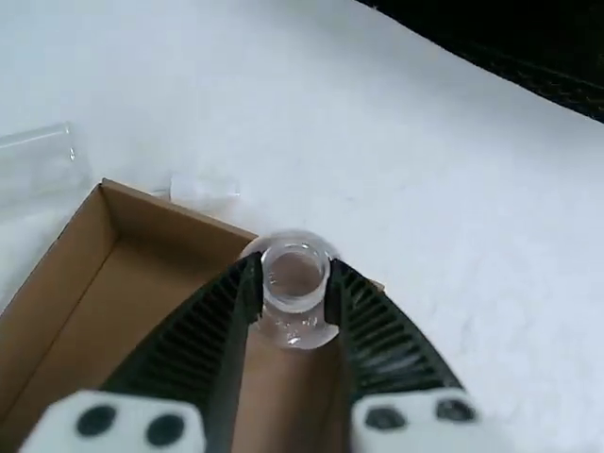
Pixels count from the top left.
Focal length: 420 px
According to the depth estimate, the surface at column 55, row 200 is 27.5 cm from the camera.
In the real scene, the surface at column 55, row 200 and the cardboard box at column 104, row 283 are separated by 7.0 cm, point to point.
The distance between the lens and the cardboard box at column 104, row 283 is 25.2 cm.
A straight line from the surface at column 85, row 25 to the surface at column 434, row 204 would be 32.5 cm long.
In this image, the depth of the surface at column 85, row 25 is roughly 36.1 cm.
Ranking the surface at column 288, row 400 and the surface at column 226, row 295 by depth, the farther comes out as the surface at column 288, row 400.
